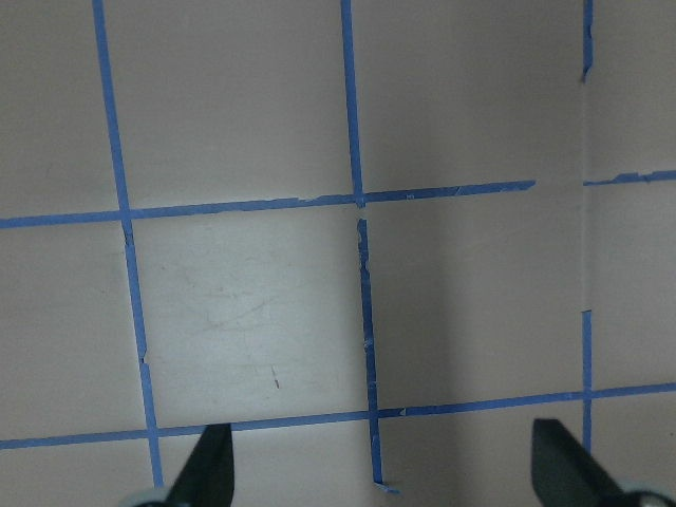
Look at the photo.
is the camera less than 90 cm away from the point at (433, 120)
yes

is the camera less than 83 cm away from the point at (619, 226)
yes

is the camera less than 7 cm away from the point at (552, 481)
no

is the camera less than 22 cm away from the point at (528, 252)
no

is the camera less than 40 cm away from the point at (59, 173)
no

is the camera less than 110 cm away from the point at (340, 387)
yes

